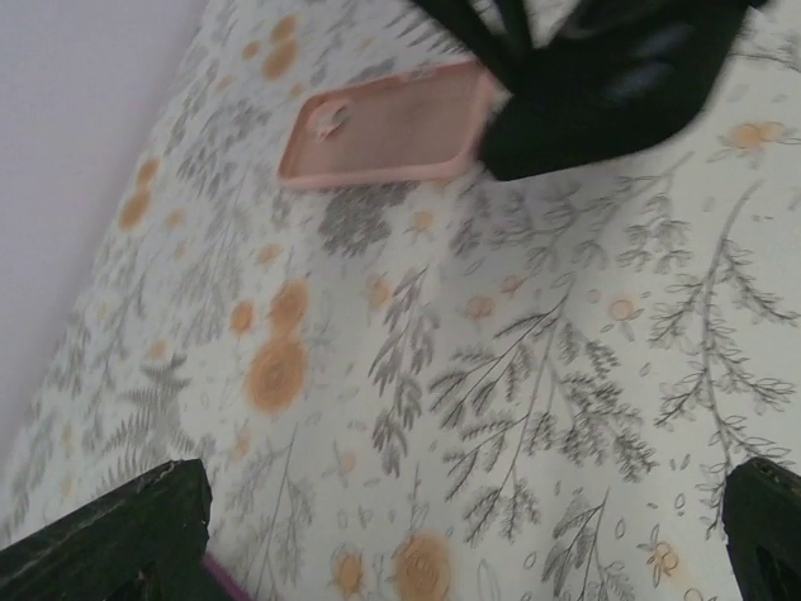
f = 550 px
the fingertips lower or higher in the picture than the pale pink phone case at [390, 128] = Lower.
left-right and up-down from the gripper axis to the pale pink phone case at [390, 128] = Left 4.6 cm, up 2.1 cm.
